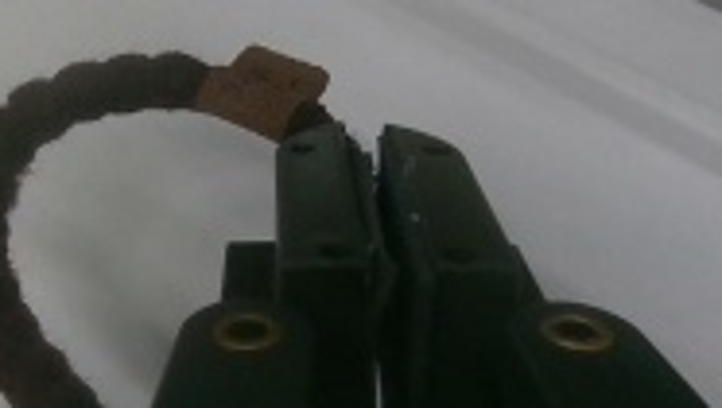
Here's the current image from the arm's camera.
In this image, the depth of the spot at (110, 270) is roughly 6.2 inches.
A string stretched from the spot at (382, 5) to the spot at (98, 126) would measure 2.7 inches.
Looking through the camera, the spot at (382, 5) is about 7.4 inches away.
